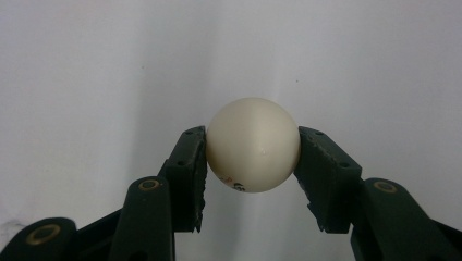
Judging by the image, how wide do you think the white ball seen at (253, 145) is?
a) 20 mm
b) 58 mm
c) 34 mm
c) 34 mm
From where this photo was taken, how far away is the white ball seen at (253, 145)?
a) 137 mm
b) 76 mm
b) 76 mm
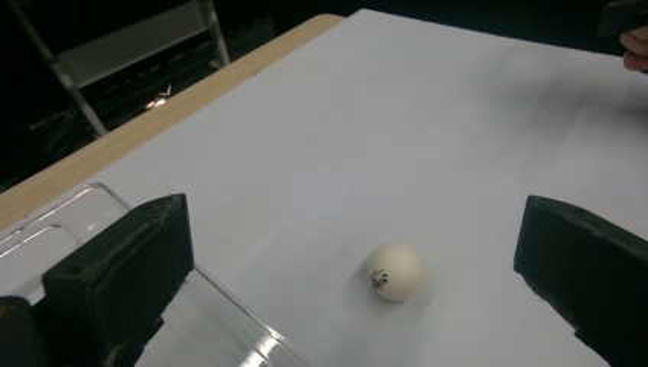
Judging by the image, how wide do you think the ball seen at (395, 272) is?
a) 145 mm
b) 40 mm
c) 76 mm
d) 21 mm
b) 40 mm
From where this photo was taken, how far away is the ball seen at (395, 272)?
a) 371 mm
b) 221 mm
b) 221 mm
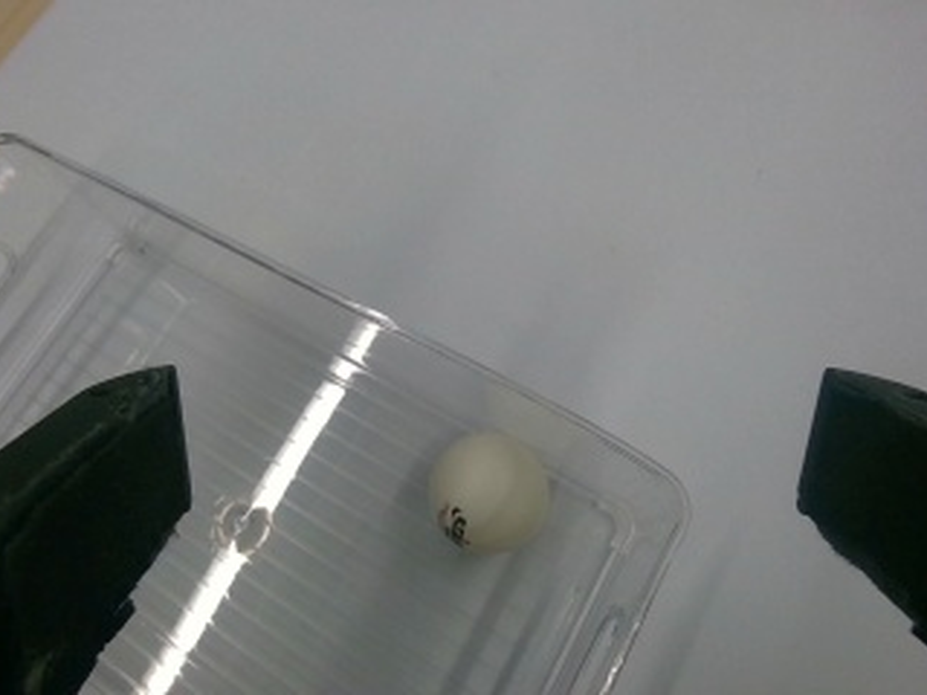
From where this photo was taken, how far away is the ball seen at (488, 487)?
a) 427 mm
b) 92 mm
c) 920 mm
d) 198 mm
d) 198 mm
